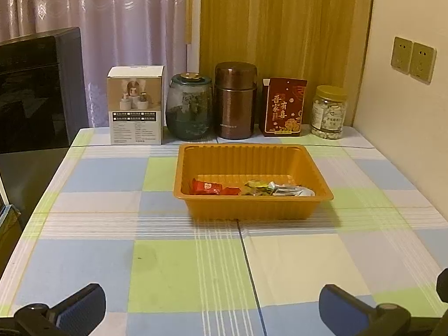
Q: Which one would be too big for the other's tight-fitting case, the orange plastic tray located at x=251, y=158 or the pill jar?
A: the orange plastic tray
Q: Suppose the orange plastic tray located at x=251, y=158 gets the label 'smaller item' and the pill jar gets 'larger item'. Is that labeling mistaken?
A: yes
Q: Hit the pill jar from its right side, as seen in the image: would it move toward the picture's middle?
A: yes
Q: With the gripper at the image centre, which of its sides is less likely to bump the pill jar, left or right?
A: left
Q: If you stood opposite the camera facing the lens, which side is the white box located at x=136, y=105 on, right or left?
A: right
